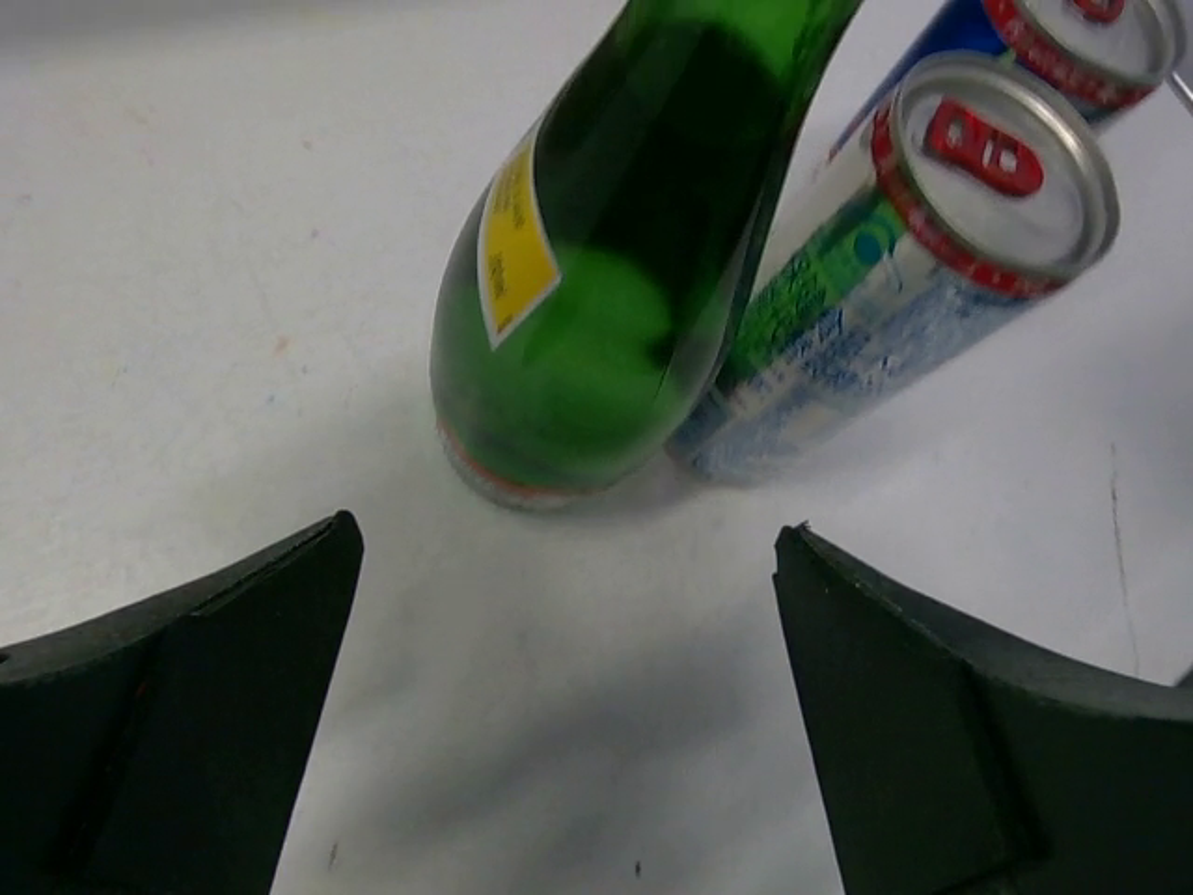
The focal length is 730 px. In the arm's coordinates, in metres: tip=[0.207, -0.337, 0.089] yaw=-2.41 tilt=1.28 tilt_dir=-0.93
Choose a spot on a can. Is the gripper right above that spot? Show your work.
Can: pixel (962, 206)
Going straight down, the gripper lands at: (496, 603)
Gap right in the picture ≈ 0.059 m
Gap up in the picture ≈ 0.053 m
Picture right, in the arm's axes = (cos(yaw), sin(yaw)) = (cos(-2.41), sin(-2.41)) = (-0.744, -0.668)
Picture up, in the arm's axes = (-sin(yaw), cos(yaw)) = (0.668, -0.744)
Move = gap right * picture right + gap up * picture up = 0.059 * (-0.744, -0.668) + 0.053 * (0.668, -0.744) = (-0.008, -0.079) m
Target = tip + move = (0.207, -0.337) + (-0.008, -0.079) = (0.199, -0.416) m
Length of the move = sqrt((-0.008)^2 + (-0.079)^2) = 0.079 m
Lined up (within 0.02 m)? 0.079 >= 0.02, so no
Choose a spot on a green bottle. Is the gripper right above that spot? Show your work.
Green bottle: pixel (599, 280)
Going straight down, the gripper lands at: (496, 603)
Gap right in the picture ≈ -0.007 m, ignoring height (the point only appears right of the landing spot because of the viewpoint)
Gap up in the picture ≈ 0.033 m
Picture right, in the arm's axes = (cos(yaw), sin(yaw)) = (cos(-2.41), sin(-2.41)) = (-0.744, -0.668)
Picture up, in the arm's axes = (-sin(yaw), cos(yaw)) = (0.668, -0.744)
Move = gap right * picture right + gap up * picture up = -0.007 * (-0.744, -0.668) + 0.033 * (0.668, -0.744) = (0.027, -0.020) m
Target = tip + move = (0.207, -0.337) + (0.027, -0.020) = (0.234, -0.357) m
Length of the move = sqrt(0.027^2 + (-0.020)^2) = 0.034 m
Lined up (within 0.02 m)? 0.034 >= 0.02, so no
